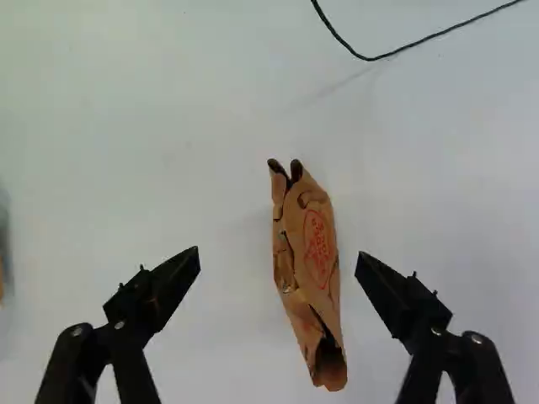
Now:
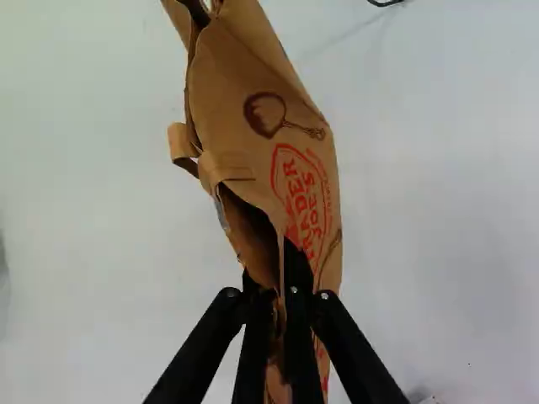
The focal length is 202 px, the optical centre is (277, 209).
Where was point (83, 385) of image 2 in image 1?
out of view
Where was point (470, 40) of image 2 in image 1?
[451, 87]
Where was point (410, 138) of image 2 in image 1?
[400, 172]
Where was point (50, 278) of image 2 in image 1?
[56, 298]
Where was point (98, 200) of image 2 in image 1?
[110, 223]
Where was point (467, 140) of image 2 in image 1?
[453, 174]
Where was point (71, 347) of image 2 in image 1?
hidden
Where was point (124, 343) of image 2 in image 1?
hidden
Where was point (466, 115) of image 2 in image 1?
[451, 152]
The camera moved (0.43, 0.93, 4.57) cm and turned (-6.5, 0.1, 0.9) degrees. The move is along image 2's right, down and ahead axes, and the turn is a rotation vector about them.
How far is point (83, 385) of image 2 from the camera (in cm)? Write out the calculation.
Same point in image 1: out of view, so can't triangulate
Estimated depth ≈ 67.3 cm
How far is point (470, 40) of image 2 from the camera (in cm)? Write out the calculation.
Same point in image 1: (451, 87)
Lens distortion: too large to triangulate
Estimated depth ≈ 60.4 cm
